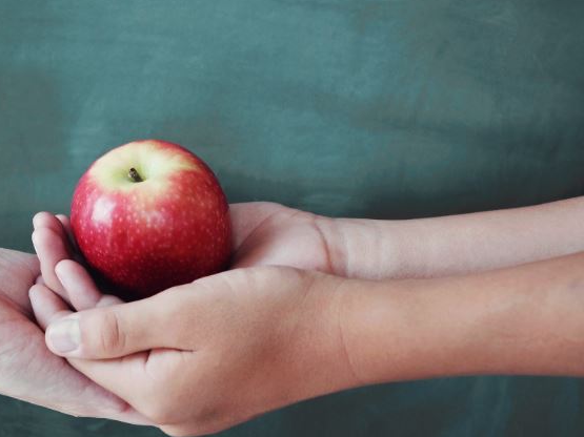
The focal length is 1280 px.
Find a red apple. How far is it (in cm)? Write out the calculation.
Location: (150, 217)
Edges: (77, 190), (230, 249)
Apparent size = sqrt((230 - 77)^2 + (249 - 190)^2) = 164 px
True size: about 7.6 cm
Depth = focal length * true size / apparent size = 1280 * 7.6 / 164 = 59.3 cm
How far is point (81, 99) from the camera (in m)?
0.666
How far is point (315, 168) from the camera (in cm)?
66.9
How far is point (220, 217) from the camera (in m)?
0.600
